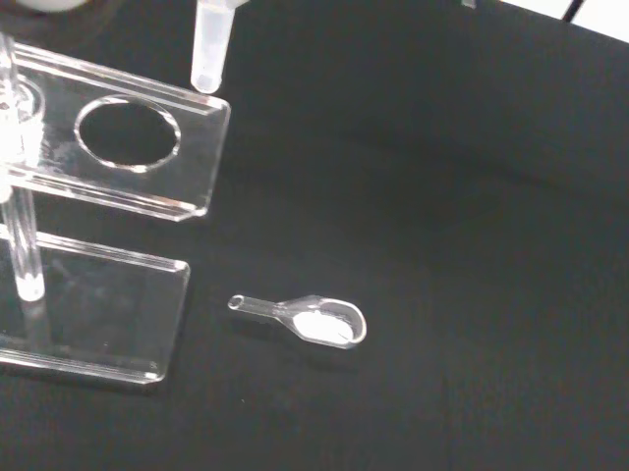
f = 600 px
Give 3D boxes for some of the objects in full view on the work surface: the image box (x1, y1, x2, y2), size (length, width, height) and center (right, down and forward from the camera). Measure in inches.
- clear glass scoop: [228, 295, 367, 349], [4.1, 1.2, 0.6], [-0.5, 2.5, 17.9] in

